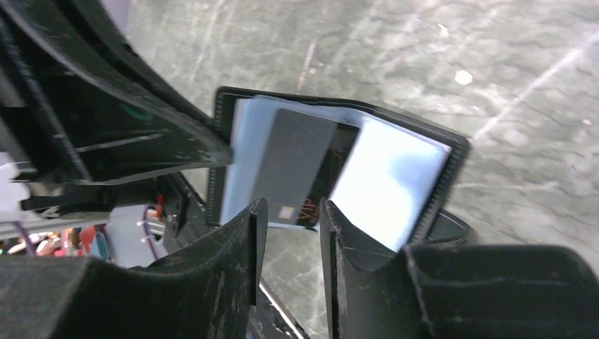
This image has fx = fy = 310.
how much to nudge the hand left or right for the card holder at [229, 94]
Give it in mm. 35 left
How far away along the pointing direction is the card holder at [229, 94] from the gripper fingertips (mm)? 53
